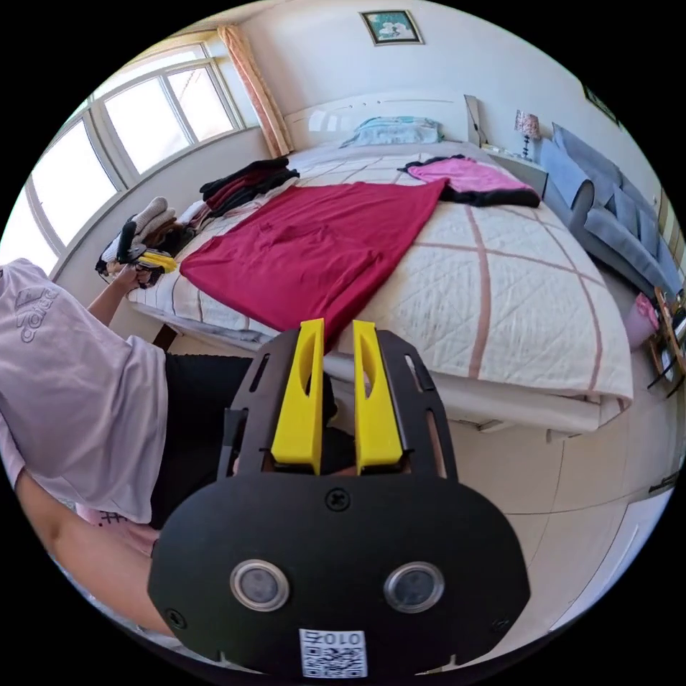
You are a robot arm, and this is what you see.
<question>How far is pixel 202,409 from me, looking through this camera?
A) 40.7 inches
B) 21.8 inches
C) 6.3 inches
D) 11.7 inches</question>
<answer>D)</answer>
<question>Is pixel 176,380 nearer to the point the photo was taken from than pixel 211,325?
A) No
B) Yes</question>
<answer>B)</answer>
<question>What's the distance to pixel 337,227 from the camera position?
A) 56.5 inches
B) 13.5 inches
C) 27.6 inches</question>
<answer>B)</answer>
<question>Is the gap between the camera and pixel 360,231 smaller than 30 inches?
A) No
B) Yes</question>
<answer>B)</answer>
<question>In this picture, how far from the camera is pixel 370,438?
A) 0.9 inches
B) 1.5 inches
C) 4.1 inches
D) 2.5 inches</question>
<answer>D)</answer>
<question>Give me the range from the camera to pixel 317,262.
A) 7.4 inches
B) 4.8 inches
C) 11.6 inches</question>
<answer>C)</answer>
